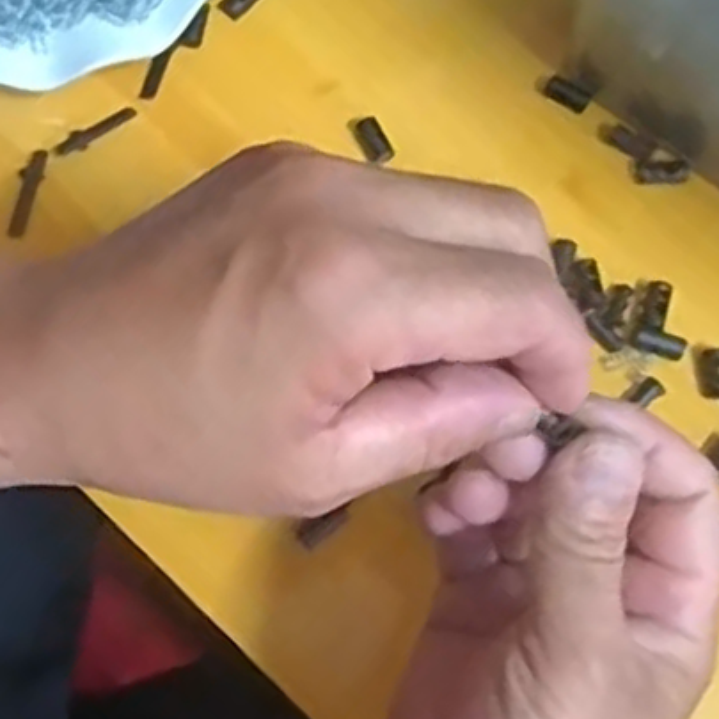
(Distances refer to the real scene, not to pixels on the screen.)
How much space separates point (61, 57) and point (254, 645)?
0.234m

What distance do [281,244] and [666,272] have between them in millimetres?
247

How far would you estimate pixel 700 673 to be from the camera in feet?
0.965

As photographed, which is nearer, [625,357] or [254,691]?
[625,357]

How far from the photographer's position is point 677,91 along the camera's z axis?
17.09 inches

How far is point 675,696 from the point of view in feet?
0.934

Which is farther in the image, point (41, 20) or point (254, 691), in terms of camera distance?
point (254, 691)

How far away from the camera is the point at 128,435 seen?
23.0 centimetres

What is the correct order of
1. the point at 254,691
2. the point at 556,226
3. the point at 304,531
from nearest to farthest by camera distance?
the point at 304,531
the point at 556,226
the point at 254,691

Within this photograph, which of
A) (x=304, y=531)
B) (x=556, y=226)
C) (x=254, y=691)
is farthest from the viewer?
(x=254, y=691)

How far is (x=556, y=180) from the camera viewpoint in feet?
1.430

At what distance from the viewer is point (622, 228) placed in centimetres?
43.3

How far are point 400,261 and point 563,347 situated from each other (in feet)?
0.153

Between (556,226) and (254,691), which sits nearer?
(556,226)

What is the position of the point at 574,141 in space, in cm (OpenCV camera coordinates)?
(8.5, -8.7, 44.1)

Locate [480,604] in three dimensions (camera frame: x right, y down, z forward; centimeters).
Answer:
(3.4, 7.0, 32.5)

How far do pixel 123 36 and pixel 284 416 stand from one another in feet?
0.827

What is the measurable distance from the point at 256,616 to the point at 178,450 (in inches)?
6.64

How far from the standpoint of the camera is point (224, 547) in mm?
384

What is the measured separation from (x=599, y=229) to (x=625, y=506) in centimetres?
17.5

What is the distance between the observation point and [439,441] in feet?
0.834

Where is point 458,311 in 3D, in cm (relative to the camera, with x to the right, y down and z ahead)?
(2.0, -1.0, 22.3)

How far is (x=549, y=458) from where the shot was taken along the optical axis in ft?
0.924
